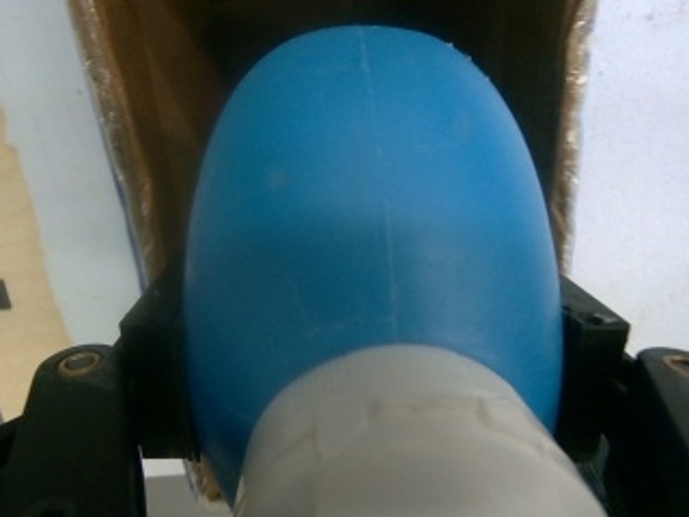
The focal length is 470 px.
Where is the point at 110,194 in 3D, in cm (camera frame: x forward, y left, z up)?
(26.1, 13.6, 3.7)

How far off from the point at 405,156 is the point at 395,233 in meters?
0.01

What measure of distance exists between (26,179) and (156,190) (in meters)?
0.21

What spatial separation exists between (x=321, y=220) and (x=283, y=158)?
1.2 cm

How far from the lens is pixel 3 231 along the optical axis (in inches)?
10.75

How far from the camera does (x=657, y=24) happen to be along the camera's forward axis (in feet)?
0.82

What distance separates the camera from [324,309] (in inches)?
2.55

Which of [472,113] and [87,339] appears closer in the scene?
[472,113]

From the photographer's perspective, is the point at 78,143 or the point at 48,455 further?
the point at 78,143

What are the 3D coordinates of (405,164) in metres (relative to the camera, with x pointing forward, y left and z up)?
(0.068, -0.009, 0.014)

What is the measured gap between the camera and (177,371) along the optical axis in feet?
0.24

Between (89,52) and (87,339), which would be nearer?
(89,52)

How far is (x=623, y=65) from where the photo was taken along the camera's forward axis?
0.26 meters

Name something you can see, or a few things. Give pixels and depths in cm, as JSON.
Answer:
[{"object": "blue bottle", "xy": [373, 216], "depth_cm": 6.6}]

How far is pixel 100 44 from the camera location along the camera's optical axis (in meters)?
0.09

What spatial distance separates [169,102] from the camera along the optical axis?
0.12 metres

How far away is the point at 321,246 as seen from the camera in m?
0.07

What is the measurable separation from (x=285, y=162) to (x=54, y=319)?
29.6 cm
